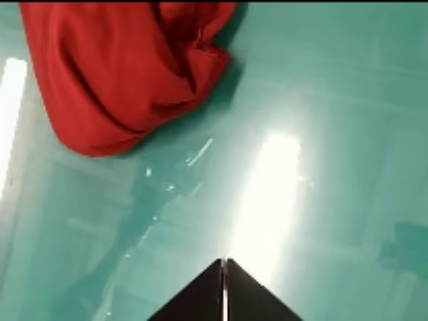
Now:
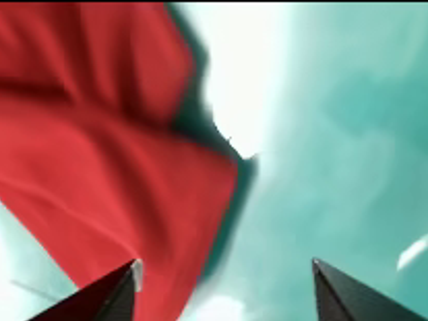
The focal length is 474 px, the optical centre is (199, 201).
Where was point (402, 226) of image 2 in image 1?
out of view
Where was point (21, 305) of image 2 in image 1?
out of view
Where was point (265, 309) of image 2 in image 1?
out of view
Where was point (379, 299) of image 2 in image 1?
on the gripper
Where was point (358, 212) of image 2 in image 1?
out of view
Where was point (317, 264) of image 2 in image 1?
on the gripper
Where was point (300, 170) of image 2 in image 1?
out of view
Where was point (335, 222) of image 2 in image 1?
out of view
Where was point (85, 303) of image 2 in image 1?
on the gripper
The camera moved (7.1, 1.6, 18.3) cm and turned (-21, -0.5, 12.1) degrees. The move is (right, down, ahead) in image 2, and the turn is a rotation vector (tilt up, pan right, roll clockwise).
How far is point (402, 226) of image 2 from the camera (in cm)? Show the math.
Same point in image 1: out of view, so can't triangulate
Depth by eye ~ 24.7 cm
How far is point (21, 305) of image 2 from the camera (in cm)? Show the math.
Same point in image 1: out of view, so can't triangulate
Depth by eye ~ 41.9 cm
